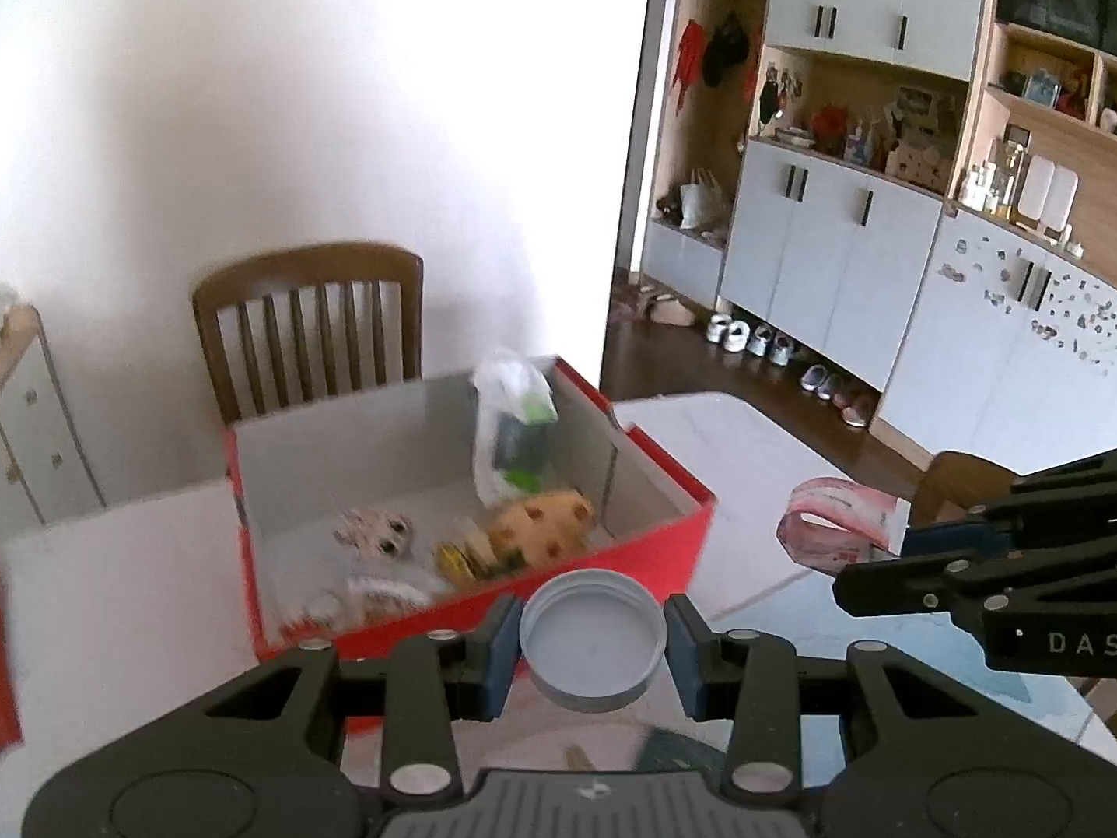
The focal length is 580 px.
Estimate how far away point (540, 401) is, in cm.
42.7
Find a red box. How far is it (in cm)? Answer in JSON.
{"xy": [397, 446], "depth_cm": 45.2}
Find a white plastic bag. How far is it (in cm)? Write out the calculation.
Location: (518, 415)
Edge pixels: (476, 429), (549, 427)
Span in pixels = sqrt((549 - 476)^2 + (429 - 427)^2) = 73 px
Physical span: about 5.6 cm
Distance = focal length * physical span / span in pixels = 580 * 5.6 / 73 = 44.5 cm
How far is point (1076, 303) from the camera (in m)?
1.270
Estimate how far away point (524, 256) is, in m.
1.222
